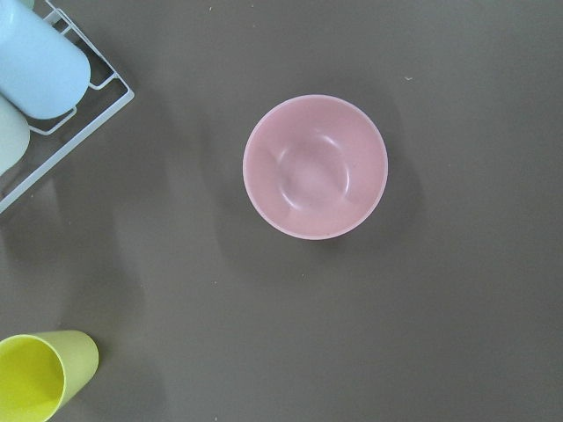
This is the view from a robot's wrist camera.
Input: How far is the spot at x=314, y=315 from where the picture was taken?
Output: 419 mm
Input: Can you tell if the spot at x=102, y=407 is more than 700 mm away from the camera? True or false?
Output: false
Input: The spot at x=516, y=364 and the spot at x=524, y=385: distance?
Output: 22 mm
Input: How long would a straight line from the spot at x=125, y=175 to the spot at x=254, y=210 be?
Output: 144 mm
